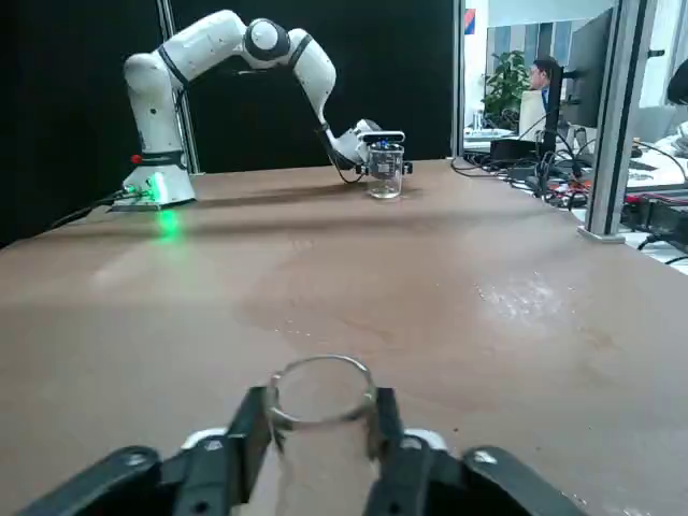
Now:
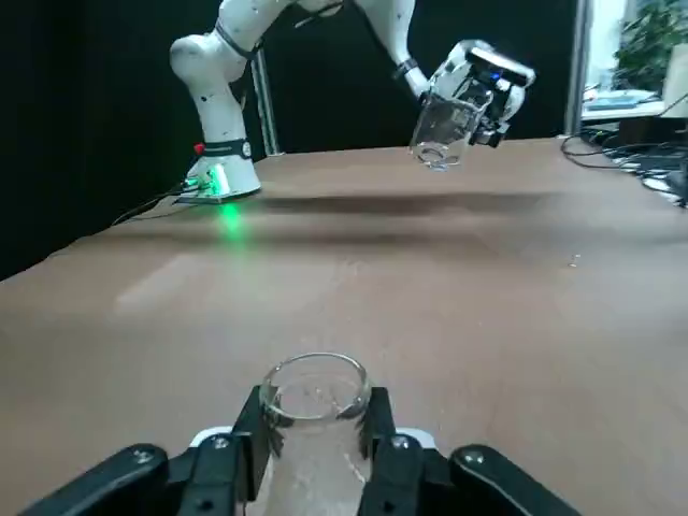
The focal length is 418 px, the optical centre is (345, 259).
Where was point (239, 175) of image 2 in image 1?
[176, 184]
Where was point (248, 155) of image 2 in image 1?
[185, 166]
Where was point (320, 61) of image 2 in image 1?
[240, 89]
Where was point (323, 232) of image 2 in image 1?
[270, 224]
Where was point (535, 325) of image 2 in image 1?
[452, 262]
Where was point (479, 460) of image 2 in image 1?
on the gripper
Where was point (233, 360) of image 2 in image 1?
[231, 300]
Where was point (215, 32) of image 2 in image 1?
[158, 56]
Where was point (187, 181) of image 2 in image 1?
[125, 188]
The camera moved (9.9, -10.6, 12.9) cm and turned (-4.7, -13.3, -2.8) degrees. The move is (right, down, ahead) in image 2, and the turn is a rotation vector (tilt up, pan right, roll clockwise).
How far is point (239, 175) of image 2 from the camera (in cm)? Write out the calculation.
Match in image 1: (176, 184)
Lens distortion: small
Corrected for the turn = (176, 184) rotated by (4.7, 13.3, 2.8) degrees = (283, 148)
Disparity in x = 283 - 239 = 44 px
Pixels from centre = 283 - 345 = -62 px
Depth = (focal length × move right - pixels from centre × move ahead) / disparity = (418 × 9.9 - (-62) × 12.9) / 44 = (4138.2 - (-799.8)) / 44 = 4938 / 44 = 112.2 cm
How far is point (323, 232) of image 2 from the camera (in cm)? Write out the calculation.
Match in image 1: (270, 224)
Lens distortion: small
Corrected for the turn = (270, 224) rotated by (4.7, 13.3, 2.8) degrees = (370, 188)
Disparity in x = 370 - 323 = 47 px
Pixels from centre = 370 - 345 = 25 px
Depth = (focal length × move right - pixels from centre × move ahead) / disparity = (418 × 9.9 - 25 × 12.9) / 47 = (4138.2 - 322.5) / 47 = 3815.7 / 47 = 81.2 cm
